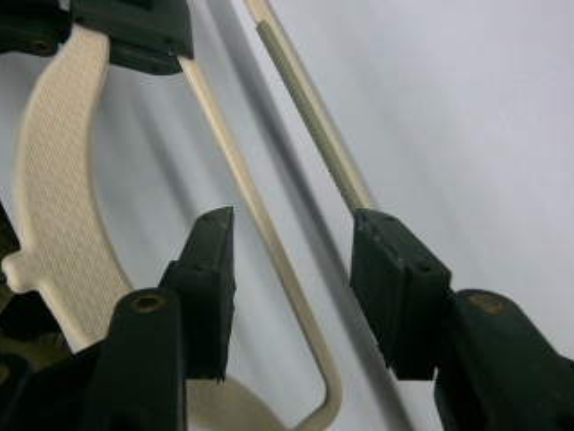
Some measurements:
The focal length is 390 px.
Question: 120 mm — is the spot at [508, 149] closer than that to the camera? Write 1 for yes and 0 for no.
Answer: 0

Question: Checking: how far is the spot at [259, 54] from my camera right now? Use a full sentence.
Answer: Measured from the camera, the spot at [259, 54] is 208 mm away.

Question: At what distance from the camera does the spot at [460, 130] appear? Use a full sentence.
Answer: The spot at [460, 130] has a depth from the camera of 211 mm.

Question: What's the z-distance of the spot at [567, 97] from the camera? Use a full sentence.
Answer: The z-distance from the camera to the spot at [567, 97] is 214 mm.

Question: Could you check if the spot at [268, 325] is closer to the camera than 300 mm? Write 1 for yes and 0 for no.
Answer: 1

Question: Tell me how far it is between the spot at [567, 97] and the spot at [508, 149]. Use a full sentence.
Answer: The distance separating the spot at [567, 97] and the spot at [508, 149] is roughly 42 mm.

